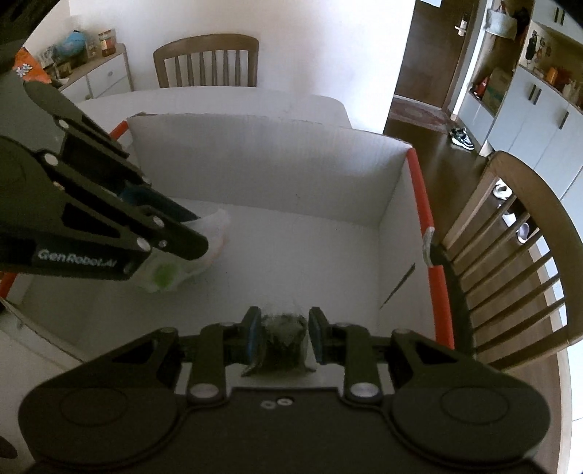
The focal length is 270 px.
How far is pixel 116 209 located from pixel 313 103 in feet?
1.58

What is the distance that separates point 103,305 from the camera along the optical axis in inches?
8.45

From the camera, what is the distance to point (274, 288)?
0.788 ft

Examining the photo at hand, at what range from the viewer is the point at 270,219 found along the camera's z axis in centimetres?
28.5

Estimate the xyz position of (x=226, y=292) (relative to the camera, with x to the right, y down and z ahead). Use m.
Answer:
(-0.052, 0.038, 0.235)

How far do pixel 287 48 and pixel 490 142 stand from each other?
1.91 m

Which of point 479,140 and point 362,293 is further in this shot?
point 479,140

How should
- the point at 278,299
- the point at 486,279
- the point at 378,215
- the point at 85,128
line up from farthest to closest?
the point at 486,279, the point at 378,215, the point at 278,299, the point at 85,128

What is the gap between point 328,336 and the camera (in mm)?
100

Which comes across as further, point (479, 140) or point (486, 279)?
point (479, 140)

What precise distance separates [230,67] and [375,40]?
0.63 m

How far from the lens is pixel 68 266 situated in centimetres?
6.4

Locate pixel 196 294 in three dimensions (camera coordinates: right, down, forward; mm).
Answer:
(-80, 41, 232)

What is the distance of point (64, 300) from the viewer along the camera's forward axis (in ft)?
0.57

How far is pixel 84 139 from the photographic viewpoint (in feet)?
0.32

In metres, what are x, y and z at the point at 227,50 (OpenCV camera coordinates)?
(-0.244, -0.840, 0.906)

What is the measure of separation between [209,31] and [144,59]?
363mm

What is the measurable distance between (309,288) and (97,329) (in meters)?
0.20

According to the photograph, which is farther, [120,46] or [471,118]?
[471,118]

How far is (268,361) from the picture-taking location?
0.18 meters

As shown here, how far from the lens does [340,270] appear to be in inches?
9.95

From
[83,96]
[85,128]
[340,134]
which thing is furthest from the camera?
[83,96]

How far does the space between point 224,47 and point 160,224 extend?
113.2 centimetres
